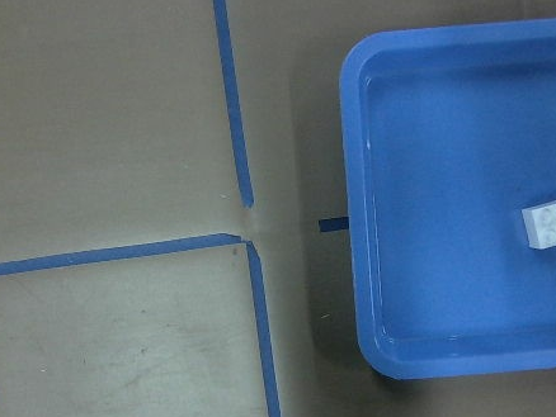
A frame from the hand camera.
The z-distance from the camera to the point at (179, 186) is 0.479 m.
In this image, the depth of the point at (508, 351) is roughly 0.455 m.
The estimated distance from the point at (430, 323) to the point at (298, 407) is 0.130 m.
